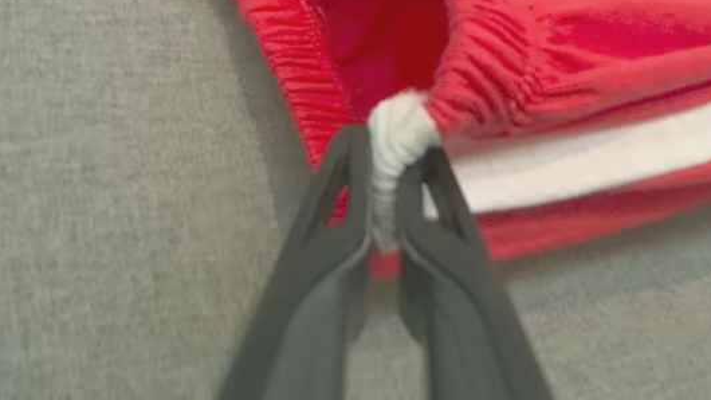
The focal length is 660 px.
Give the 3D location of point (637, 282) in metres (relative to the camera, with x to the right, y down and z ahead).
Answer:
(0.072, 0.021, 0.168)

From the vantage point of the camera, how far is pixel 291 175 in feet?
0.480

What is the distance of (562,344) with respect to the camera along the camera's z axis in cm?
15.1

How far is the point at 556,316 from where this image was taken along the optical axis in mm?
154

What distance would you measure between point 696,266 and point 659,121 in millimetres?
53

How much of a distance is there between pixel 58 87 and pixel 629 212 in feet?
0.426

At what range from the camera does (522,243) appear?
0.142m

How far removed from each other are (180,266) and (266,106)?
45 millimetres

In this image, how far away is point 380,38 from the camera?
0.511 feet

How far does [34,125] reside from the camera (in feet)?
0.426

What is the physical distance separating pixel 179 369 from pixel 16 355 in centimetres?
2.6

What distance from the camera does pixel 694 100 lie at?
0.154 m

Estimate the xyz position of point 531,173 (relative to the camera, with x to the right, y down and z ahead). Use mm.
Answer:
(36, -5, 132)

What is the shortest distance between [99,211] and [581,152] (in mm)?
98

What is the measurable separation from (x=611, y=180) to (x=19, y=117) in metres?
0.122

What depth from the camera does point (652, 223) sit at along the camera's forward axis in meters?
0.180

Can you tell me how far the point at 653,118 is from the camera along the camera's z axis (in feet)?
0.486

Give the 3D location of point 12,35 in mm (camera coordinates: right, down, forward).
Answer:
(-73, -35, 137)
